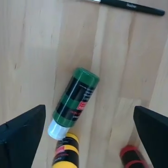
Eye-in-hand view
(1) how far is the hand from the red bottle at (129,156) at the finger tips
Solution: approx. 6.1 in
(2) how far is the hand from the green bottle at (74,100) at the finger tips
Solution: approx. 3.1 in
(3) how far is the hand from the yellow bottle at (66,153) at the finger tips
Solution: approx. 4.0 in
